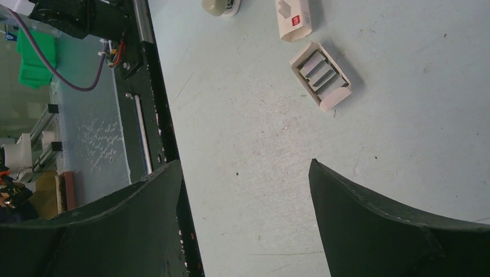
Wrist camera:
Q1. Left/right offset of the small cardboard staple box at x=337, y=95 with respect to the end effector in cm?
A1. 8.1 right

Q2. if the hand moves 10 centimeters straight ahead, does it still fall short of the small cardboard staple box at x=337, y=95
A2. Nope.

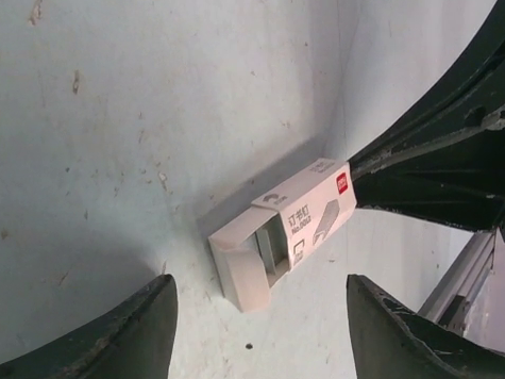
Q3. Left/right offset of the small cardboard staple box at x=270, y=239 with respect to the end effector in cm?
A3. 0.4 right

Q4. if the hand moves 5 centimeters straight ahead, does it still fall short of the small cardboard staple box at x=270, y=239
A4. Nope.

